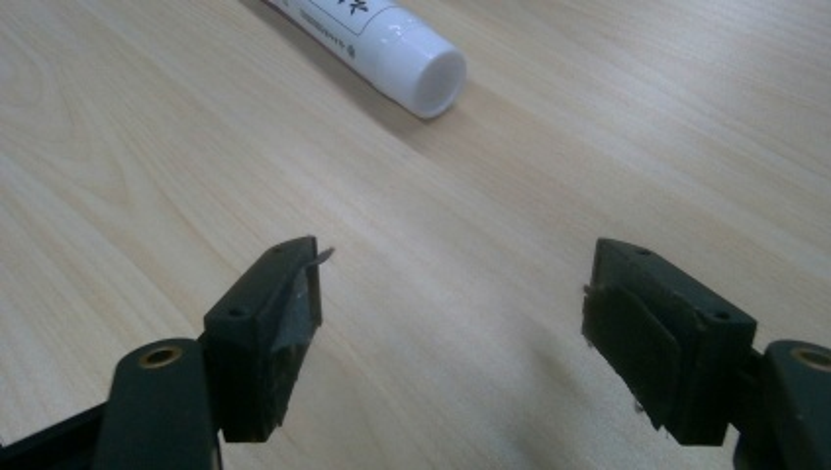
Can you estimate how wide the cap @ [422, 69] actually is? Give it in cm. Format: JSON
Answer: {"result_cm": 3.3}
